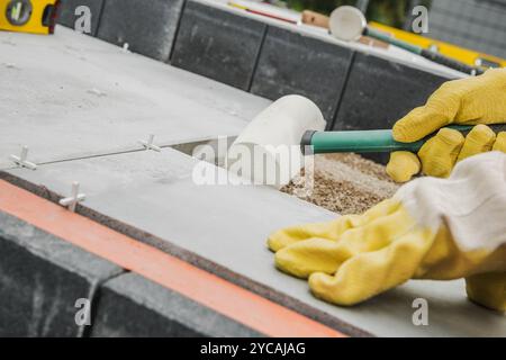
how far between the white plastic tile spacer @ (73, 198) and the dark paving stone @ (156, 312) Looks like 0.264 m.
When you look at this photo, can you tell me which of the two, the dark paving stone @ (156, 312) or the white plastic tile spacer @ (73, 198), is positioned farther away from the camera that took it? I'd go with the white plastic tile spacer.
